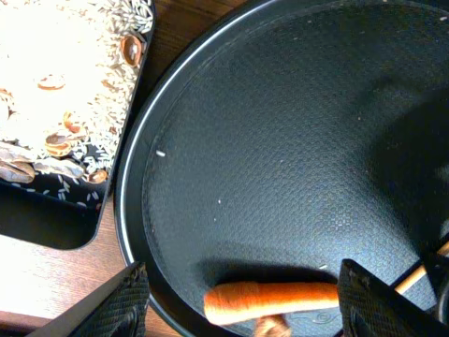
How far is the fingertip position from the carrot at (241, 300)? (in m) Answer: The carrot at (241, 300) is 0.195 m away.
